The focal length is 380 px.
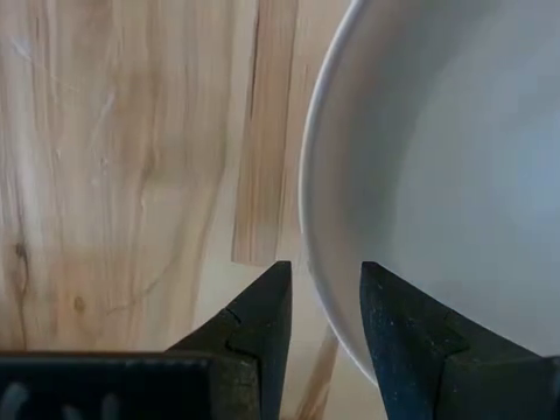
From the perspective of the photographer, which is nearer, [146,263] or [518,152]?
[518,152]

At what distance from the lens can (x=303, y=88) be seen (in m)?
0.12

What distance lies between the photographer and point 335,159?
0.12 metres

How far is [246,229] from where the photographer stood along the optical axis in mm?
135

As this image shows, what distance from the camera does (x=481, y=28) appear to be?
109 mm

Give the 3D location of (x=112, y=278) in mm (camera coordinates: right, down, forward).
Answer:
(-64, 26, 147)

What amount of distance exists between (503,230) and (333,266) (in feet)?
0.20

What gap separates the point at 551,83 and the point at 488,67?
20mm

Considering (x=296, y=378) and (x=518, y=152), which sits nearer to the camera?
(x=518, y=152)

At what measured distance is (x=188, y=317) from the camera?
0.488 feet

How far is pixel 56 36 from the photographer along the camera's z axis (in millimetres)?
124

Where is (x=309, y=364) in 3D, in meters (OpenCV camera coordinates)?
(0.012, 0.061, 0.149)

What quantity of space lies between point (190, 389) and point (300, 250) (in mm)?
102

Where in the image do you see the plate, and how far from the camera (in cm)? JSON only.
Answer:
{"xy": [481, 175], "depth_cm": 12.1}

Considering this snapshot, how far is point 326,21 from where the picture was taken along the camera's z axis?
113mm

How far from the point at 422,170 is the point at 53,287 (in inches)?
5.75

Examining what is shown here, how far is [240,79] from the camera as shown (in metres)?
0.12

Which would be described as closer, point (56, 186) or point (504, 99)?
point (504, 99)
